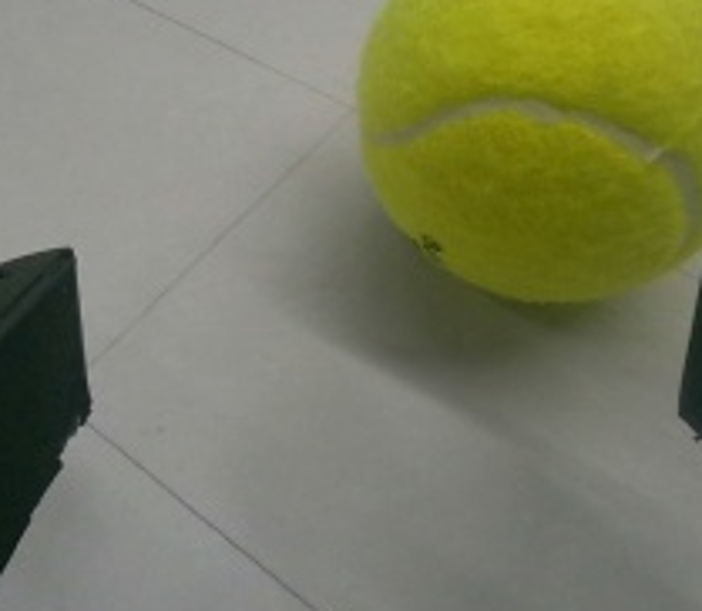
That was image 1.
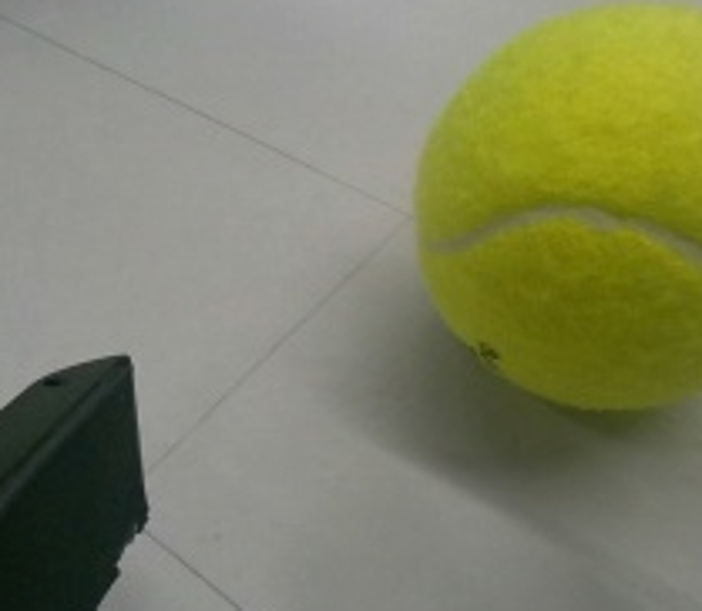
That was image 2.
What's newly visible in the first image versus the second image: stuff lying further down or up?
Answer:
Down.
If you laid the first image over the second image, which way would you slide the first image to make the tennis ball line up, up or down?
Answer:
Down.
